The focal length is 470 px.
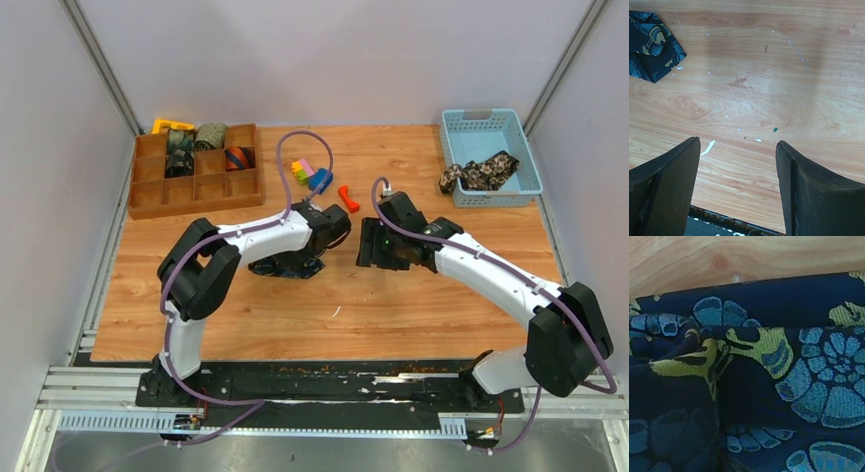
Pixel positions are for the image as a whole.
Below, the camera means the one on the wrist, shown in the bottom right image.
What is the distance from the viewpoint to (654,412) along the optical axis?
11.7cm

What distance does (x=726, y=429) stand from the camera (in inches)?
6.58

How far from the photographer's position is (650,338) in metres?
0.150

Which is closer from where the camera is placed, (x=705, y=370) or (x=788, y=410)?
(x=705, y=370)

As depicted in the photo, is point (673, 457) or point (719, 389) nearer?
point (673, 457)

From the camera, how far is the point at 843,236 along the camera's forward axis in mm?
137

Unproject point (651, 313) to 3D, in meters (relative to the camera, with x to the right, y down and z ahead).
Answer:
(-0.032, -0.014, 0.159)

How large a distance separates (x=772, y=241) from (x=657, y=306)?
43 mm

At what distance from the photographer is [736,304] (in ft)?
0.492

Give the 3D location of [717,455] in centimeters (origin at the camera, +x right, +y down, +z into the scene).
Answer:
(-0.9, 3.0, 13.8)

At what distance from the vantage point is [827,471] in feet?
0.514

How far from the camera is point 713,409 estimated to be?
0.130 meters

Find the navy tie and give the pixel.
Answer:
[809, 379]

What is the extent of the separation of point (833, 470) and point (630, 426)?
71mm

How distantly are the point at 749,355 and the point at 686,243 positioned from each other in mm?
42

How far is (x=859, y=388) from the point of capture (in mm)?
136
